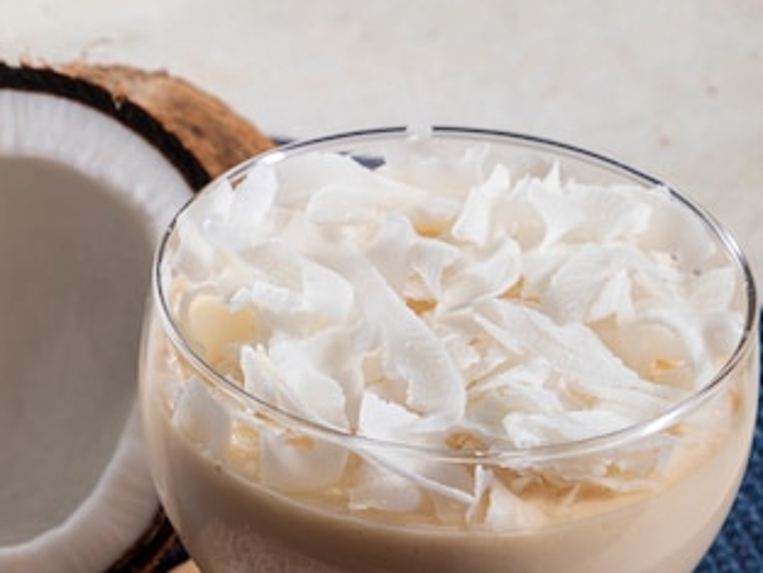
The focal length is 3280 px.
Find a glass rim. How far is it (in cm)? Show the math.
Pixel: (485, 449)
Opposite edges: (152, 277), (754, 326)
Apparent span = √((754 - 152)² + (326 - 277)²) = 604 px
Real span ≈ 8.9 cm
Depth = focal length · real span / apparent span = 3280 · 8.9 / 604 = 48.3 cm
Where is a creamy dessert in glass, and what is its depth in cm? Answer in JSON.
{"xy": [443, 468], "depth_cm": 48.5}
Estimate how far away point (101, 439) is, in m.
0.600
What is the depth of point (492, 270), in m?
0.505
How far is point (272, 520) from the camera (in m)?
0.500
